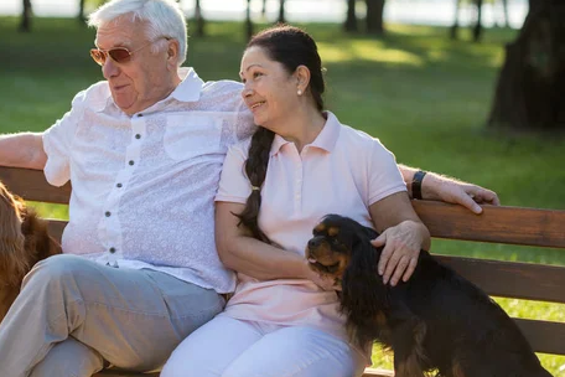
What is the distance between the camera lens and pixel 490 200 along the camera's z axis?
174 inches

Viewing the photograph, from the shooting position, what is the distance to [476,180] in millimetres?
13597

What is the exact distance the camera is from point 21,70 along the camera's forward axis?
28.7m

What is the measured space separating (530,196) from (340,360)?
8.90 metres

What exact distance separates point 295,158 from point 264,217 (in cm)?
26

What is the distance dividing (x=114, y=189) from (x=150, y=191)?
0.50 feet

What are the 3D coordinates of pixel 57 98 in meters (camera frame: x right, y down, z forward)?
(-4.72, -1.88, 22.74)

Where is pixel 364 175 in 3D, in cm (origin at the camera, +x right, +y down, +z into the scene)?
(32, -5, 427)

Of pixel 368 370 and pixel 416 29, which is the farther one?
pixel 416 29

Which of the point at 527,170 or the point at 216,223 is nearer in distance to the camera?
the point at 216,223

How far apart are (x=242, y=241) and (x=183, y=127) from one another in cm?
61

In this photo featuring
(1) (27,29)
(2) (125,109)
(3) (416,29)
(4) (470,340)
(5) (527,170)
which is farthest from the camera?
(3) (416,29)

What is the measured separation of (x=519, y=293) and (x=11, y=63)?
2732cm

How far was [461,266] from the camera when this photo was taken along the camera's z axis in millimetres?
4422

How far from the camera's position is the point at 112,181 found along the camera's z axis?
449 cm

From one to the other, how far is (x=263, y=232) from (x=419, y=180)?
0.69 meters

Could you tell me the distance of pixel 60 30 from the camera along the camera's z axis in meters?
42.1

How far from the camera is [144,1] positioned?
457cm

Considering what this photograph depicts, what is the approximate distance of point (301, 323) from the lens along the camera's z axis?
4.19 meters

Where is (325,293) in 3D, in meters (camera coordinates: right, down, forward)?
(0.16, 0.40, 4.20)

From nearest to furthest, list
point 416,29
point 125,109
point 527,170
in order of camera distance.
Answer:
point 125,109 < point 527,170 < point 416,29

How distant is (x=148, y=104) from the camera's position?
4644mm

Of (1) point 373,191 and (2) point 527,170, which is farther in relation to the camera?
(2) point 527,170
